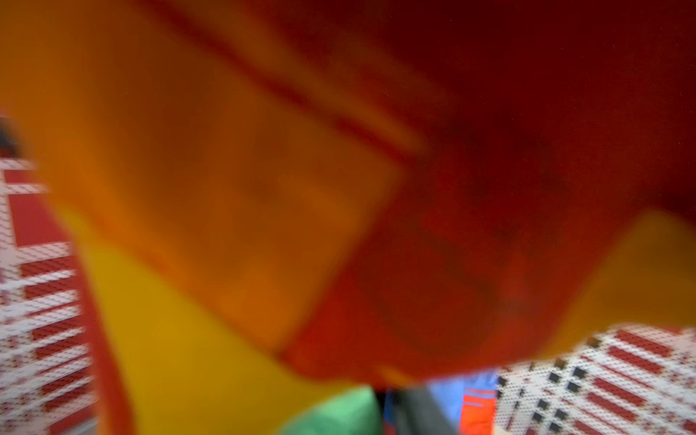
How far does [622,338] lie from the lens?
1.412ft

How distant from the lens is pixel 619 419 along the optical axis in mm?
449

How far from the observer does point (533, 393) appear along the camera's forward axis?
1.714ft

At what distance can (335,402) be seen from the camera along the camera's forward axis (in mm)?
65

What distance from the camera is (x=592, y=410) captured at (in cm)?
46.9

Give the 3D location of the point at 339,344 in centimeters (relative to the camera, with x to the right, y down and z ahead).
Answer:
(-0.4, 4.1, 8.3)

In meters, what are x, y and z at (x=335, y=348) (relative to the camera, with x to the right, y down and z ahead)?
(-0.006, 0.042, 0.082)

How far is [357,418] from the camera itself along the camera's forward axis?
0.059 meters

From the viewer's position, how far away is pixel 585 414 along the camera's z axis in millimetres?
477

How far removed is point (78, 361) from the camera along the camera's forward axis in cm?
41.5

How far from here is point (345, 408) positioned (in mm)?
62

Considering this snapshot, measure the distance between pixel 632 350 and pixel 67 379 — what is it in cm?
97.2

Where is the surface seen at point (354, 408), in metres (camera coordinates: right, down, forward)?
(0.001, 0.046, 0.062)
